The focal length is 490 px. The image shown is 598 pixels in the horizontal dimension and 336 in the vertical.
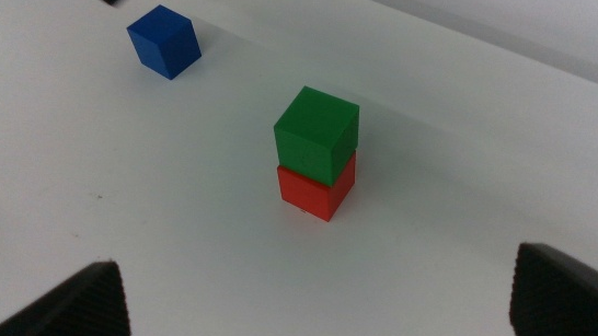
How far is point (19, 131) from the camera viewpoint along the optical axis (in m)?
0.515

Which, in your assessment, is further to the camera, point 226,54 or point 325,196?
point 226,54

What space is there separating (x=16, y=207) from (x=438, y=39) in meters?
0.480

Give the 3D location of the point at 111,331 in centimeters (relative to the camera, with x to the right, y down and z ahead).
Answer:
(-4.1, 3.6, 10.9)

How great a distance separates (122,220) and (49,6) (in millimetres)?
352

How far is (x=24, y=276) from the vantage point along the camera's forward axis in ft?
1.386

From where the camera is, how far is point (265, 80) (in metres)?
0.549

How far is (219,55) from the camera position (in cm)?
57.4

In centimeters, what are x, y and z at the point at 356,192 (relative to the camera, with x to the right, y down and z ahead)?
(5.3, 2.2, 46.0)

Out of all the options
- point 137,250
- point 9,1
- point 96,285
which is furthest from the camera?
point 9,1

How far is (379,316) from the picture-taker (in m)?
0.390

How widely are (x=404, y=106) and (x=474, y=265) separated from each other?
184 mm

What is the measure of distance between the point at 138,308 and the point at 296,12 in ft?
1.300

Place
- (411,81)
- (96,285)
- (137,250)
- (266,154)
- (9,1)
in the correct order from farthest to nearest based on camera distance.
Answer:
(9,1), (411,81), (266,154), (137,250), (96,285)

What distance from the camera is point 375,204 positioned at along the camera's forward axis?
0.451 m

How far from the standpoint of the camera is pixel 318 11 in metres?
0.617

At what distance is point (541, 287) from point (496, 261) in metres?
0.325

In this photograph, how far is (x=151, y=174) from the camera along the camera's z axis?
1.571ft

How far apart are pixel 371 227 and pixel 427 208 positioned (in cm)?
5.5

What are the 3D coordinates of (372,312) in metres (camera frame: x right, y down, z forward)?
(0.059, 0.115, 0.392)

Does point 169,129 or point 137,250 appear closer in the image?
point 137,250

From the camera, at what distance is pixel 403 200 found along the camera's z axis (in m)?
0.452

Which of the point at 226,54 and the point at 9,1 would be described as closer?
the point at 226,54
